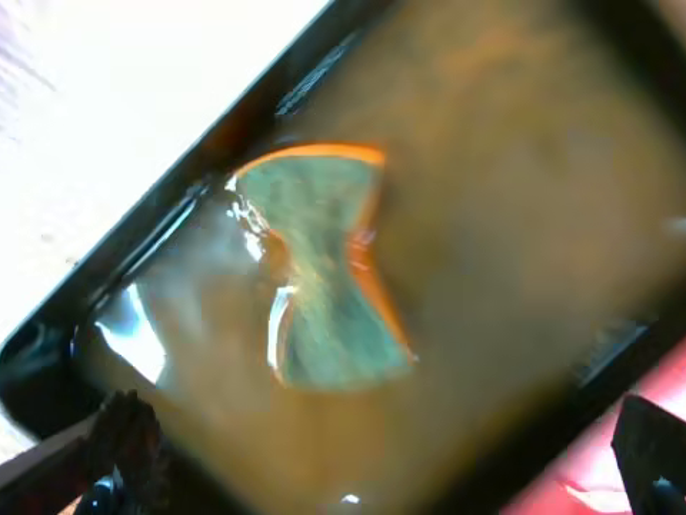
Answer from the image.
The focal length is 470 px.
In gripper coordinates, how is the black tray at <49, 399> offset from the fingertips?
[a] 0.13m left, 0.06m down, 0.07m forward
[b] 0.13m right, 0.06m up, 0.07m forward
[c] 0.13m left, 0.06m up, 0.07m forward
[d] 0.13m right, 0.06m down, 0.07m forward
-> a
